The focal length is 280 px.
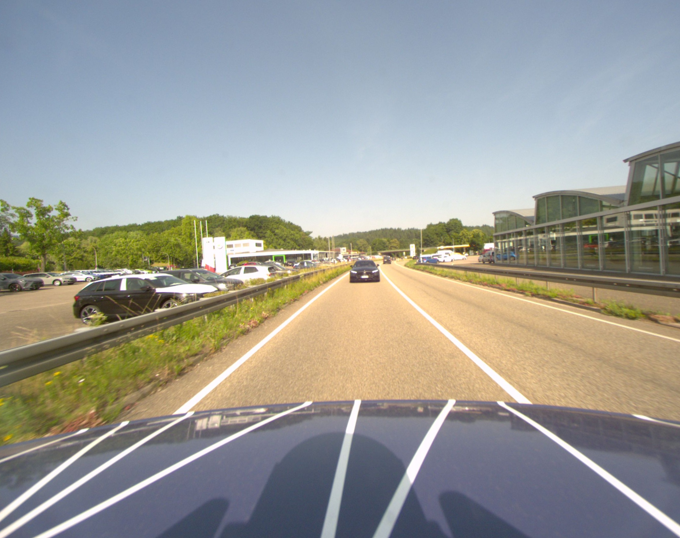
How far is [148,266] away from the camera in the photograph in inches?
3163

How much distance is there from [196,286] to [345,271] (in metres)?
21.1

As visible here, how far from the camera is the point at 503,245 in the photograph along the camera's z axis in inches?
1278

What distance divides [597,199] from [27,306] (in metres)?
33.9

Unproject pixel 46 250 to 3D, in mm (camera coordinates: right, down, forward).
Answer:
(-39337, -2522, 40276)

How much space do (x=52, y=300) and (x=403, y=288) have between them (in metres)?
21.0

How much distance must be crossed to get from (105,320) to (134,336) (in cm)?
664

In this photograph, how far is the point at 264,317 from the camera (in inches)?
305

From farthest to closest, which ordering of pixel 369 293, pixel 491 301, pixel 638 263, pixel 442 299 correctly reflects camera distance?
pixel 638 263 → pixel 369 293 → pixel 442 299 → pixel 491 301

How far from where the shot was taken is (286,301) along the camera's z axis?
9986 mm

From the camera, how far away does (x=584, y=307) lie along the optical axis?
7.25 m

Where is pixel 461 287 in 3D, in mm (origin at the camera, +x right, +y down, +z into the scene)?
(6219, 944, 13800)

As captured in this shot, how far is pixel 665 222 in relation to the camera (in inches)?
505

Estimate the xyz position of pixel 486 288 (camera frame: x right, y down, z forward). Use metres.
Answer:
(7.16, 0.94, 13.05)

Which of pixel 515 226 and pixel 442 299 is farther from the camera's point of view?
pixel 515 226

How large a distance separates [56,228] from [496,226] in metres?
61.0

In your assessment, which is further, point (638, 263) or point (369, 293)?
point (638, 263)

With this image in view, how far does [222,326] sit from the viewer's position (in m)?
6.16

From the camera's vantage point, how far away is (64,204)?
47.1 meters

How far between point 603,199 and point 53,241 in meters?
61.7

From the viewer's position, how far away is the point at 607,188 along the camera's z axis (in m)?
18.5

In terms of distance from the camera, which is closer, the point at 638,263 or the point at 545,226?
the point at 638,263

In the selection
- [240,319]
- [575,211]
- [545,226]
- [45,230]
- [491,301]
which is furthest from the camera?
[45,230]
